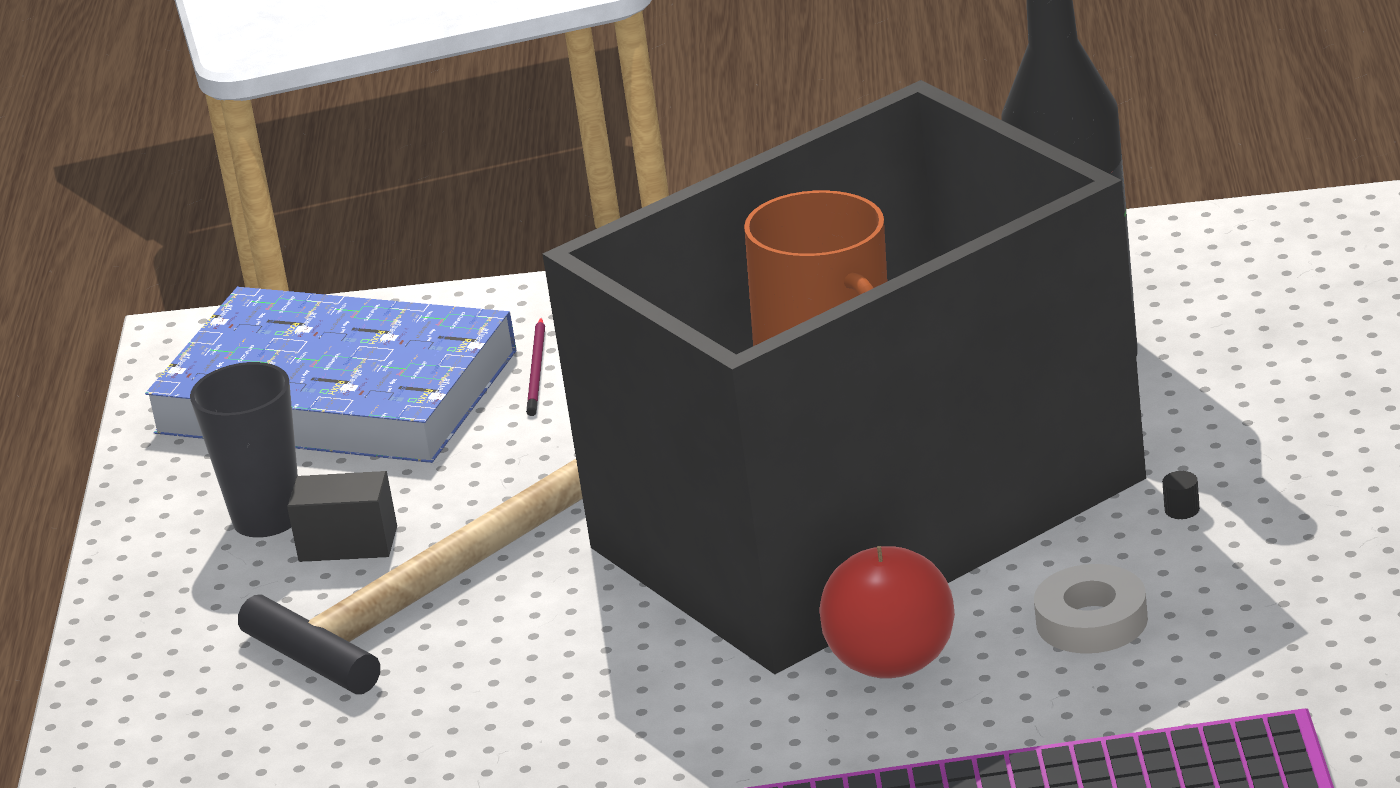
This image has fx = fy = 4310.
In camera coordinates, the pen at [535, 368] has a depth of 2.97 m.
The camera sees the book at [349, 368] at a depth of 2.95 m.
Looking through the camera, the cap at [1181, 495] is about 2.72 m away.
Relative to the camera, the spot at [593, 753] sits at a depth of 2.59 m.
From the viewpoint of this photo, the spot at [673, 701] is 2.63 m away.
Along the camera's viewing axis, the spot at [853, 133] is 2.77 m out.
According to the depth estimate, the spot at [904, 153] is 2.80 m from the camera.
